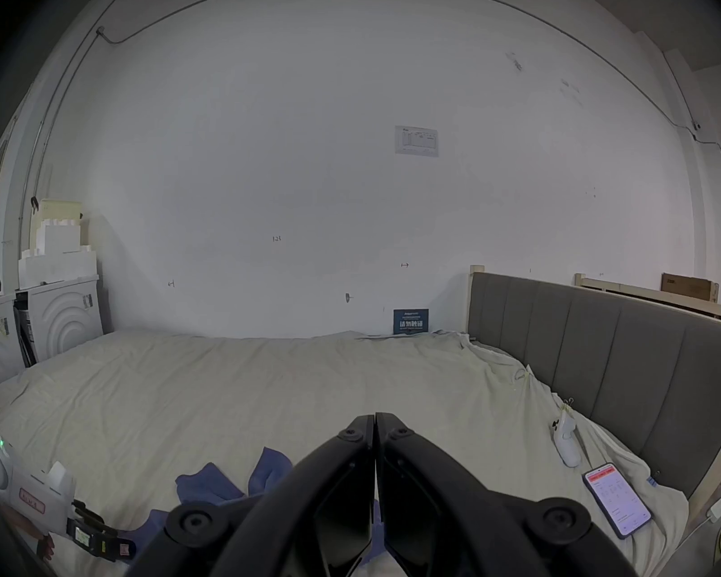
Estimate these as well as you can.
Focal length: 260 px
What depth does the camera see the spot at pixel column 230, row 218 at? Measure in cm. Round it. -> Depth: 114 cm.
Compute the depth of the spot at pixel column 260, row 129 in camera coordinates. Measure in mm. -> I'd say 1089 mm.
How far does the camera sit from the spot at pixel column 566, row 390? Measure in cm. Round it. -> About 45 cm.
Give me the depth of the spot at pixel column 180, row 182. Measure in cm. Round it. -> Roughly 110 cm.
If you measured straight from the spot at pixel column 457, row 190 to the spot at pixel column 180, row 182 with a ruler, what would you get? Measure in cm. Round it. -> Best guess: 146 cm.
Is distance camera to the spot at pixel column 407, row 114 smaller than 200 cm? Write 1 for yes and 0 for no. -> 1
